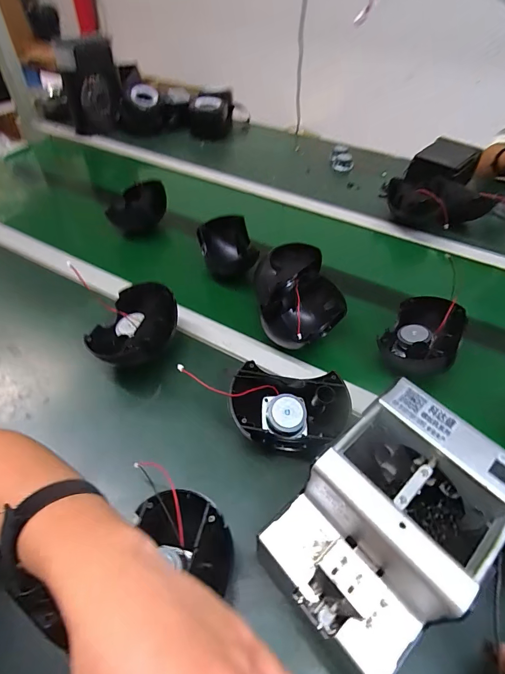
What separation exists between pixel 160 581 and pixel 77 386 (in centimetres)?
33.7

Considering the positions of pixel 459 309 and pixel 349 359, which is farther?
pixel 349 359

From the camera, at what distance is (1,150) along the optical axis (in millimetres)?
1101

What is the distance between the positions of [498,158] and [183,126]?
2.816ft

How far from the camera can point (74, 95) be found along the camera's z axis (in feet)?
3.393

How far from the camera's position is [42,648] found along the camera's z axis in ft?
1.118

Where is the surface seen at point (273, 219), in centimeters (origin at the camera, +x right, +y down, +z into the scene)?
(5.0, -28.5, 87.2)

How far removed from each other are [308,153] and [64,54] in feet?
2.300

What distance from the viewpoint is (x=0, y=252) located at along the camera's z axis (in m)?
0.690

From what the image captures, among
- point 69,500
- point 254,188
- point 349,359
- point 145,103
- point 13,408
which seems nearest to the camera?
point 69,500

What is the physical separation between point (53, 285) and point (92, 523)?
51.3 centimetres

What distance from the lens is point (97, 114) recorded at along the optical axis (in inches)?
40.75

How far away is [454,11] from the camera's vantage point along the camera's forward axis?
1215 millimetres

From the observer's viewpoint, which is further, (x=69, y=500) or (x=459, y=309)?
(x=459, y=309)

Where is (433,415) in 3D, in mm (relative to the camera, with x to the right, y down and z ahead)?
(152, 65, 312)

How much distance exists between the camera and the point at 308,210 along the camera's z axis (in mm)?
831

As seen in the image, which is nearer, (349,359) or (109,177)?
(349,359)

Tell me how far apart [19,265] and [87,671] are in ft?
2.219

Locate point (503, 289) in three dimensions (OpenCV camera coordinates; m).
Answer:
(0.531, -0.100, 0.775)

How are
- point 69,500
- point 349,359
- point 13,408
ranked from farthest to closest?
1. point 349,359
2. point 13,408
3. point 69,500

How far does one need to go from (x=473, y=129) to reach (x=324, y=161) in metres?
1.281

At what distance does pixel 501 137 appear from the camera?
97.5 cm

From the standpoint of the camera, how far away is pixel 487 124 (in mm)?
1692
